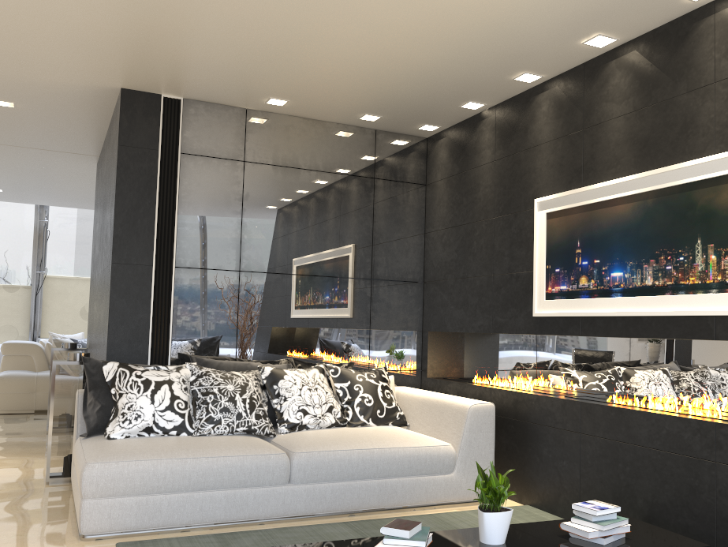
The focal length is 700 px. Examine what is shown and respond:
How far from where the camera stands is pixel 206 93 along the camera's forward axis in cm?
532

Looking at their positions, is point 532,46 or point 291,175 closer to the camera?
point 532,46

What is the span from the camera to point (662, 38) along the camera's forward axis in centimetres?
387

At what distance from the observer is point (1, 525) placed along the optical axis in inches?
156

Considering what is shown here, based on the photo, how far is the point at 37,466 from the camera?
5.57 m

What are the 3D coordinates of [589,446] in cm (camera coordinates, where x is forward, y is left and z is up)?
(419, -136, -104)

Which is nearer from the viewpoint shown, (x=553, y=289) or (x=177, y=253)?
(x=553, y=289)

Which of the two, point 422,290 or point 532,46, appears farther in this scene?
point 422,290

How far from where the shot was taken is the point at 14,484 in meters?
4.96

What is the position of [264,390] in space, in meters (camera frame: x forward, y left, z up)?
(4.92, 0.70, -0.82)

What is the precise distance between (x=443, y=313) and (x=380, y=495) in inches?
74.6

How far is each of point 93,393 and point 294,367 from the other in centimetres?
163

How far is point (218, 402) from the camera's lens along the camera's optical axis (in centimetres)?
455

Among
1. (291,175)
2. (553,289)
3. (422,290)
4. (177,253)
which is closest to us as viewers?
(553,289)

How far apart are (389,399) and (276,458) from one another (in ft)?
4.38

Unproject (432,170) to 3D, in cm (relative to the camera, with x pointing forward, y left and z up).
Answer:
(618, -61, 91)

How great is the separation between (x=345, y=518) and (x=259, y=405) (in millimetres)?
944

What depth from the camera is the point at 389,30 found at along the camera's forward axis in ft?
13.4

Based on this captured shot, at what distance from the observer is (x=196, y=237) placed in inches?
213

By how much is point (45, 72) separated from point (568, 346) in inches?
165

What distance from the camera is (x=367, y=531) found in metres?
3.98

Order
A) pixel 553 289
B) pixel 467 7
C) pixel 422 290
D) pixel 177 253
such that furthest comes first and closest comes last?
pixel 422 290
pixel 177 253
pixel 553 289
pixel 467 7

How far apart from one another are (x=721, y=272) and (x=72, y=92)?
466cm
